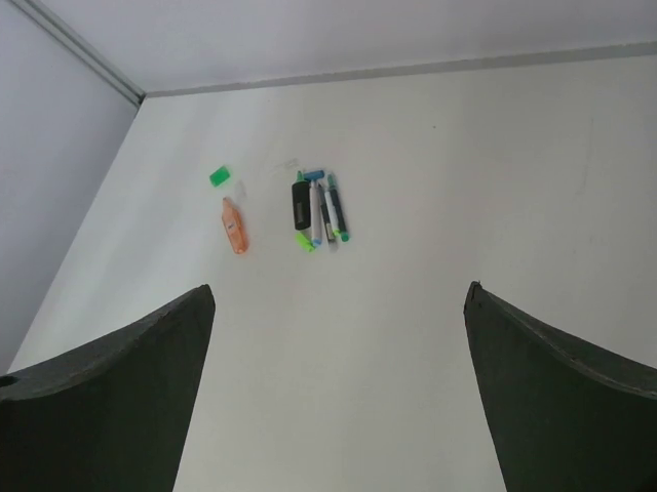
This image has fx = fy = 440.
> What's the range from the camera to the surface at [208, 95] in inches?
34.9
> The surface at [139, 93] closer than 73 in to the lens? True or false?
true
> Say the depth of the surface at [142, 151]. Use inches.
35.8
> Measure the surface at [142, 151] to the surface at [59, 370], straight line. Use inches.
36.1
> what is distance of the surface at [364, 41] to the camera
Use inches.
26.3
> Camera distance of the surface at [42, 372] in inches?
3.2
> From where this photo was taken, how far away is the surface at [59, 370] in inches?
3.2
